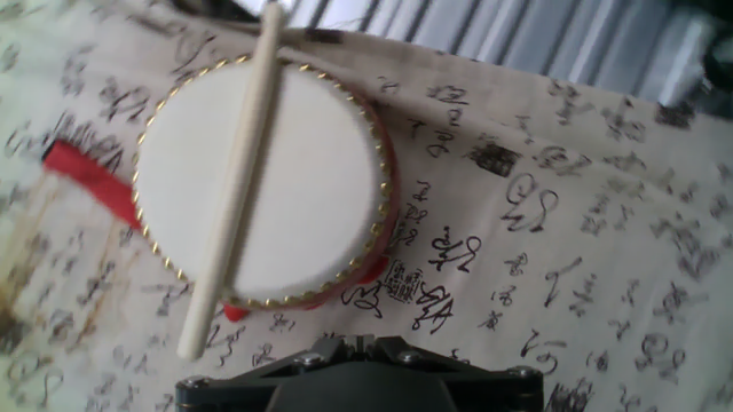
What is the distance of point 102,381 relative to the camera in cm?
42.6

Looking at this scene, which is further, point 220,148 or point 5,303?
point 5,303

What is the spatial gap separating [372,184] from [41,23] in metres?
0.328

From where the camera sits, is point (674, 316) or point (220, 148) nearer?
point (220, 148)

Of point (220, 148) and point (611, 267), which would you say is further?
point (611, 267)

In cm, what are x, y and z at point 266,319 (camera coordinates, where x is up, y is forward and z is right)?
(-9.9, 43.1, -8.6)

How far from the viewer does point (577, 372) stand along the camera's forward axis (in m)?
0.436

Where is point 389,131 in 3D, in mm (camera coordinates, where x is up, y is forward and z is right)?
(60, 440, 17)

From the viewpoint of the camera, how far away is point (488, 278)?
0.436 m

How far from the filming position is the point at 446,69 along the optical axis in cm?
43.7

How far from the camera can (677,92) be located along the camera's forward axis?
1.477ft

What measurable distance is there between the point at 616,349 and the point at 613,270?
0.217 feet

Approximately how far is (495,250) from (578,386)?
0.437 ft

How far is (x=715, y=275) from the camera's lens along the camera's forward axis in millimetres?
433

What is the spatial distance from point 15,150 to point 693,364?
1.956ft

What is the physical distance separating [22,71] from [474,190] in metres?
0.392

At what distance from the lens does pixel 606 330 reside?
0.438m

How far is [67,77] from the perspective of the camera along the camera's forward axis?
434 millimetres

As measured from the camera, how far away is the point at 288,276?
12.61 inches

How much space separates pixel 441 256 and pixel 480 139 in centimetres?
10.3

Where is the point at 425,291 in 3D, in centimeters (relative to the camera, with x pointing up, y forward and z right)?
(-7.5, 43.3, 4.7)
